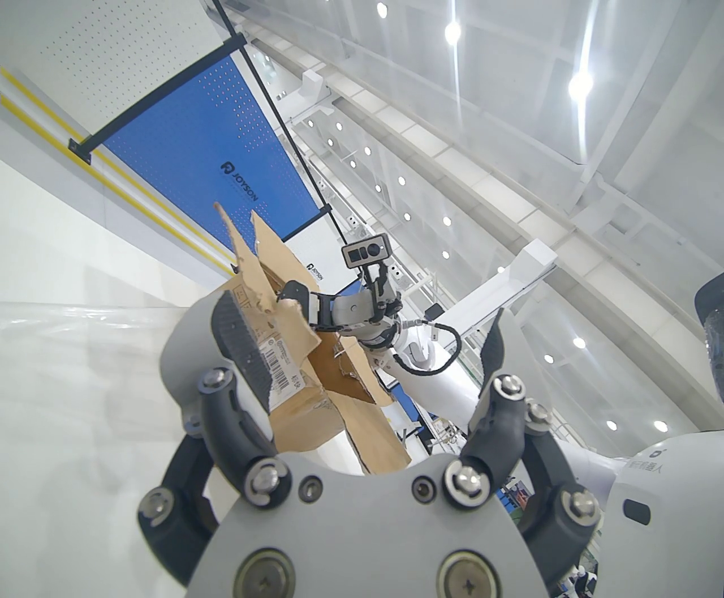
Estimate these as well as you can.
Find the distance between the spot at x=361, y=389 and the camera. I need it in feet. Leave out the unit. 2.0
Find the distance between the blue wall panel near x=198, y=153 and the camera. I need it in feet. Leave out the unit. 6.0
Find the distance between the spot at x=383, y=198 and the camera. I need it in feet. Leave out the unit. 25.9
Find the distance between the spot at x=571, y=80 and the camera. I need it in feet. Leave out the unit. 11.0
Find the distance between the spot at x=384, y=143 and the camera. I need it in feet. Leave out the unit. 22.4
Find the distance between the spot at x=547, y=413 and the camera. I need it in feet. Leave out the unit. 0.3
